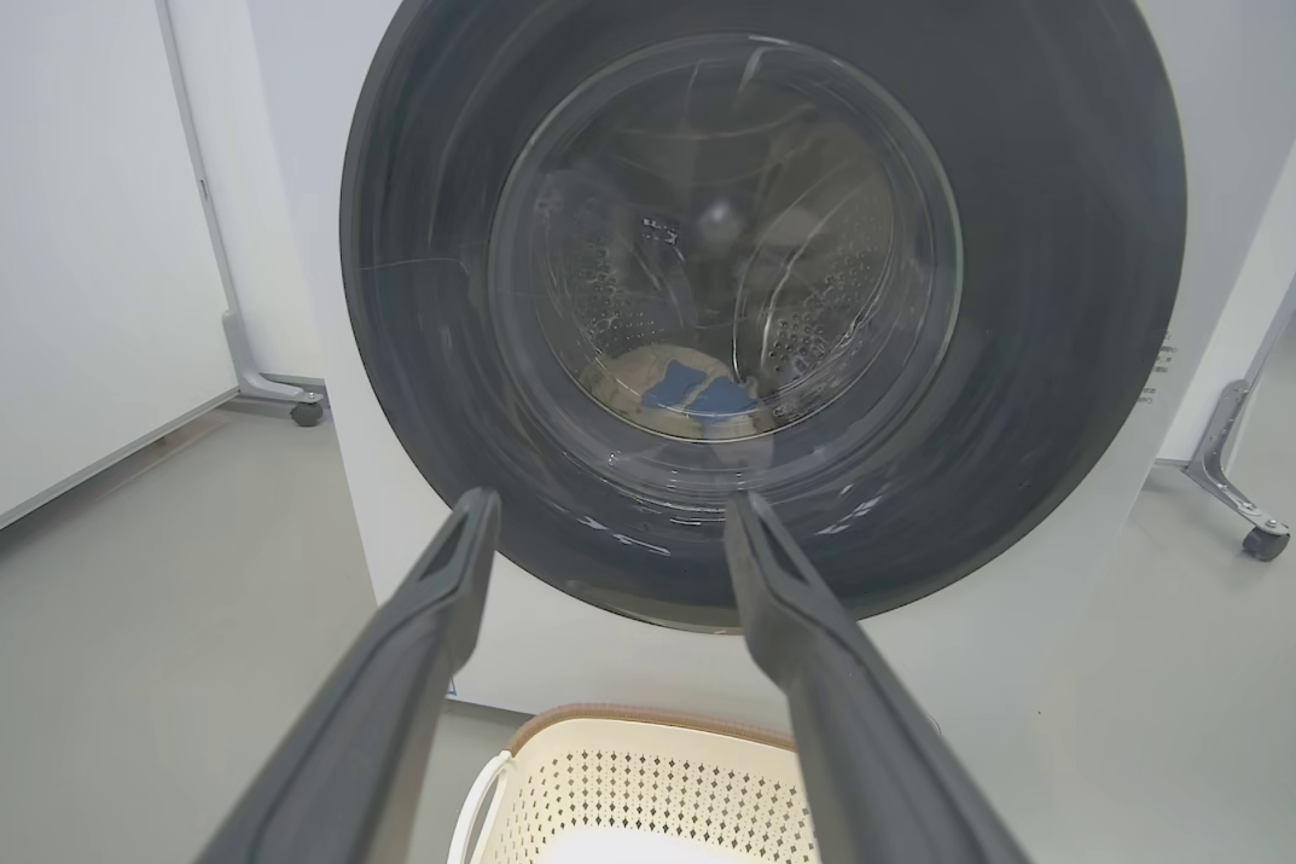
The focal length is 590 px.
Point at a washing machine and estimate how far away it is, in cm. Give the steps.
Location: (738, 245)
Edge pixels: (327, 373), (1189, 373)
Apparent size = 1189 - 327 = 862 px
True size: about 56.8 cm
Depth = focal length * true size / apparent size = 590 * 56.8 / 862 = 38.9 cm
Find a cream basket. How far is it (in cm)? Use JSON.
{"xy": [631, 787], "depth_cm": 50.6}
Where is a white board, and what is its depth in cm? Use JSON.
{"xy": [35, 303], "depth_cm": 85.7}
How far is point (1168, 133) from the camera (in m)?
0.248
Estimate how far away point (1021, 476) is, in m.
0.345
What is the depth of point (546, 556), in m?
0.450
